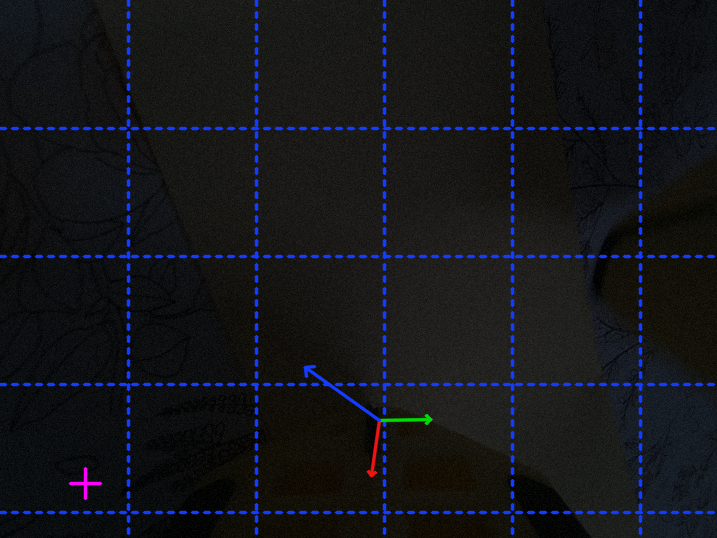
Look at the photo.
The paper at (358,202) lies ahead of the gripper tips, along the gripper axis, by 0.6 inches.
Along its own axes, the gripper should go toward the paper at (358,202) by 0.1 inches to the left and 1.8 inches up.
